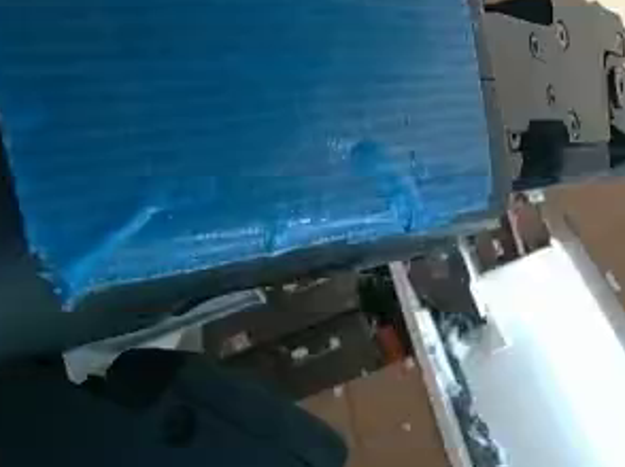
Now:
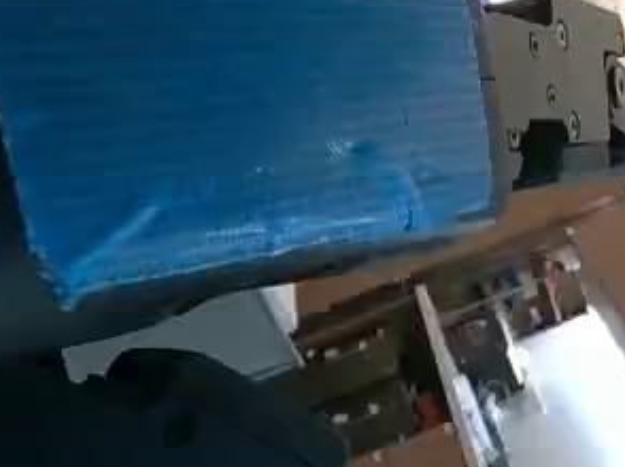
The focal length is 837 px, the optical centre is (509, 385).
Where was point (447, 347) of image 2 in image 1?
[409, 280]
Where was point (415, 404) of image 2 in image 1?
[377, 337]
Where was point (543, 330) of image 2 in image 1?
[505, 262]
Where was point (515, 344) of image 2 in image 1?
[478, 278]
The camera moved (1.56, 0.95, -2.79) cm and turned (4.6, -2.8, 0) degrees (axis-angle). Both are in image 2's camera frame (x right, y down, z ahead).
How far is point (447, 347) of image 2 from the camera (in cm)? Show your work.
Match in image 1: (409, 280)
Lens distortion: small
Corrected for the turn = (409, 280) rotated by (-4.6, 2.8, 0) degrees = (451, 348)
Parallax in x = 451 - 447 = 4 px, too small to triangulate
Depth: about 359.8 cm
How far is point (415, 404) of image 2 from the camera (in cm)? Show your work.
Match in image 1: (377, 337)
Lens distortion: small
Corrected for the turn = (377, 337) rotated by (-4.6, 2.8, 0) degrees = (419, 404)
Parallax in x = 419 - 415 = 4 px, too small to triangulate
Depth: about 329.7 cm
